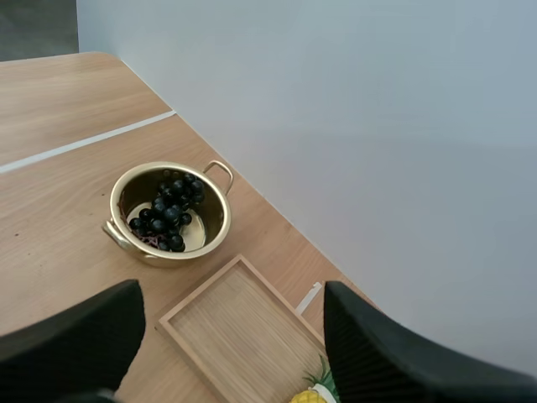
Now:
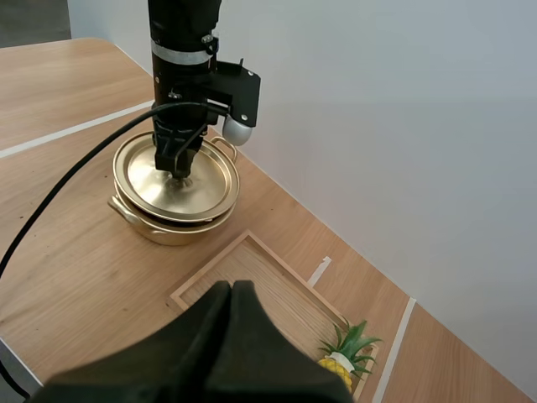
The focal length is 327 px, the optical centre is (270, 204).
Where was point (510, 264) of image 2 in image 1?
[496, 303]
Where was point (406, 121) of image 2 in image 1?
[400, 158]
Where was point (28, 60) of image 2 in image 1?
[35, 74]
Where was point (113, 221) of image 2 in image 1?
[107, 241]
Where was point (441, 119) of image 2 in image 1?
[434, 159]
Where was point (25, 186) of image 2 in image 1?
[23, 203]
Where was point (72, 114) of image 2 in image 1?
[74, 130]
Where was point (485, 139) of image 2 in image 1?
[476, 182]
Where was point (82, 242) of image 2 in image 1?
[75, 261]
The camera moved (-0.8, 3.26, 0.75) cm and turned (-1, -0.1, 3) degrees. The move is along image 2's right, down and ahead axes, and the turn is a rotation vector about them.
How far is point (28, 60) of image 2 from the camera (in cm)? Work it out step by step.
In image 1: (35, 74)
Lens distortion: small
Without the rotation = (35, 74) rotated by (1, 0.1, -3) degrees = (28, 80)
Parallax in y = 80 − 60 = 20 px
Pixels from centre = 80 − 204 = -124 px
Depth = (focal length × move down − pixels from centre × move ahead) / parallax = (327 × 3.26 − (-124) × 0.75) / 20 = (1066.02 − (-93)) / 20 = 1159.02 / 20 = 58.0 cm
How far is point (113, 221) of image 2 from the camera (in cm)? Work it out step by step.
In image 1: (107, 241)
Lens distortion: small
Without the rotation = (107, 241) rotated by (1, 0.1, -3) degrees = (110, 244)
Parallax in y = 244 − 221 = 23 px
Pixels from centre = 244 − 204 = 40 px
Depth = (focal length × move down − pixels from centre × move ahead) / parallax = (327 × 3.26 − 40 × 0.75) / 23 = (1066.02 − 30) / 23 = 1036.02 / 23 = 45.0 cm
